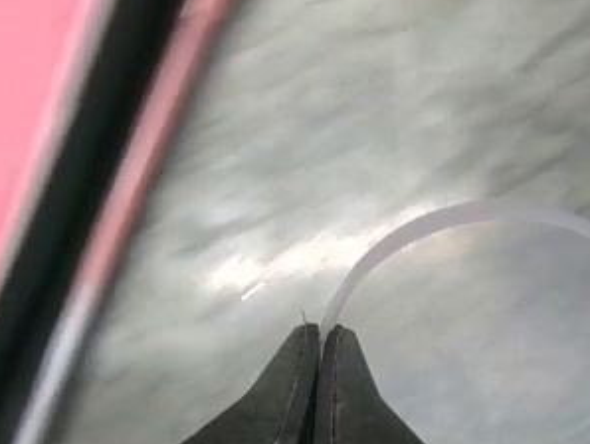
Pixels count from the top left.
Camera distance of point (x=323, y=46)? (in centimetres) 19.2 centimetres
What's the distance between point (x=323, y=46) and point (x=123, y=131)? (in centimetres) 5.6 centimetres
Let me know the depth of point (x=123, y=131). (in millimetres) 203 millimetres
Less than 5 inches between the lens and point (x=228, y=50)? No
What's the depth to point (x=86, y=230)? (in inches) 8.7 inches
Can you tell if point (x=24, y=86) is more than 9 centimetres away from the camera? Yes
